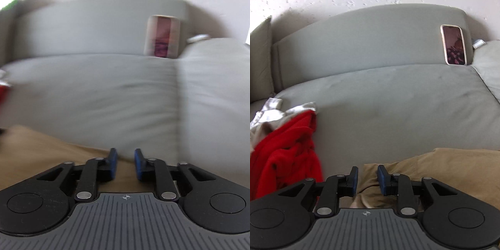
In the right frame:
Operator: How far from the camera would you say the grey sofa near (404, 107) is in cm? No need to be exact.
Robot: about 28cm
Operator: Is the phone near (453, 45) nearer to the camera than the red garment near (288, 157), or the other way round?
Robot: the red garment
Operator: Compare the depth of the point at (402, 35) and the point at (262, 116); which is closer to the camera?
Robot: the point at (262, 116)
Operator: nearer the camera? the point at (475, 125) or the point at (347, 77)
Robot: the point at (475, 125)
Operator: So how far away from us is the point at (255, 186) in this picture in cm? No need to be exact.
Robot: about 11cm
